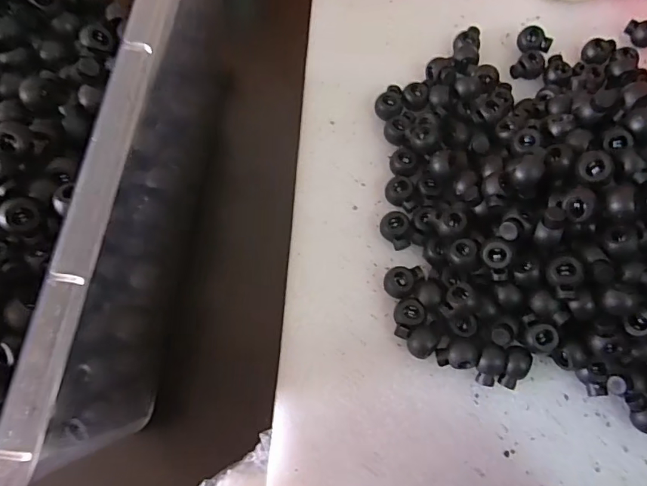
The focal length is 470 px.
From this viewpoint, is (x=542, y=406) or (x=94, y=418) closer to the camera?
(x=94, y=418)

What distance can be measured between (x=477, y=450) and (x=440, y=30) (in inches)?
10.64

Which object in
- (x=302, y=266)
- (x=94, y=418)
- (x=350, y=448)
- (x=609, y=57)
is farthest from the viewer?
(x=609, y=57)

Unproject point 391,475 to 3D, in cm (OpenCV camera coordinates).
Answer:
(3.5, 11.7, 22.9)

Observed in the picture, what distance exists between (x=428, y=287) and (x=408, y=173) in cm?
7.4

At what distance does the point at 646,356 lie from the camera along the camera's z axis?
23.6cm

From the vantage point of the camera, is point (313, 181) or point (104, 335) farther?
point (313, 181)

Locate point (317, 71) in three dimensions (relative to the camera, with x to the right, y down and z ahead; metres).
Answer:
(-0.002, -0.113, 0.320)

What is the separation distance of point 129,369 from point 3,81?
17.4cm

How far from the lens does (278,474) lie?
230mm

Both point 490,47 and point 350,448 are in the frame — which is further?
point 490,47

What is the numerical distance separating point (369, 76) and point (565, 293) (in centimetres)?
18.6

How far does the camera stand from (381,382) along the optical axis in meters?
0.248

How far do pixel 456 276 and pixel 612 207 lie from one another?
8.3 cm

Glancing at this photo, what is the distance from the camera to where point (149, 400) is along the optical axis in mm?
247

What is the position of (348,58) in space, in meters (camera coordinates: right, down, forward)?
(0.018, -0.123, 0.323)

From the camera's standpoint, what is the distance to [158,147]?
0.255 m

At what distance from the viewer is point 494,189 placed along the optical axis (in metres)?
0.244

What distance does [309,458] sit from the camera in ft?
0.764

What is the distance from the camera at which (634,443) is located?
233 millimetres

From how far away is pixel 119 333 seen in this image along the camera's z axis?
0.221 m

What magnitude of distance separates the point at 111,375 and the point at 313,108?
7.71 inches

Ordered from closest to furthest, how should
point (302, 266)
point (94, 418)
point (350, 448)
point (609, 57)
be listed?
point (94, 418)
point (350, 448)
point (302, 266)
point (609, 57)
